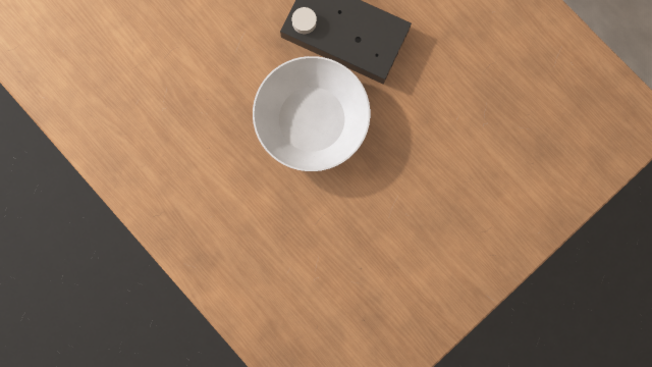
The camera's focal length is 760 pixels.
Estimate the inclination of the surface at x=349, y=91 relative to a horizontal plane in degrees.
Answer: 47 deg
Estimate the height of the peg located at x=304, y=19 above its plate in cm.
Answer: 1.2 cm
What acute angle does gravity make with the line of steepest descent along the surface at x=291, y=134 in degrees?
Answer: 90 deg
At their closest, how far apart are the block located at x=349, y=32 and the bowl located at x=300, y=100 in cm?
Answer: 1.3 cm
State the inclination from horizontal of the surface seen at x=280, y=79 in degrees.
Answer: 50 deg
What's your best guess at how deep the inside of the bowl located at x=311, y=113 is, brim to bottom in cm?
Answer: 3.0 cm
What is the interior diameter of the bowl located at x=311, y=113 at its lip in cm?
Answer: 13.2 cm
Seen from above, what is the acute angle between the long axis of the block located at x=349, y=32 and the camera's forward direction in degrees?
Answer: 65 deg
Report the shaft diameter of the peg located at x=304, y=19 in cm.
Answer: 2.9 cm
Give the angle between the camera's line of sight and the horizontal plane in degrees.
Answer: 82 deg
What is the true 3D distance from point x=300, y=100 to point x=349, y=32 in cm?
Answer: 10.0 cm
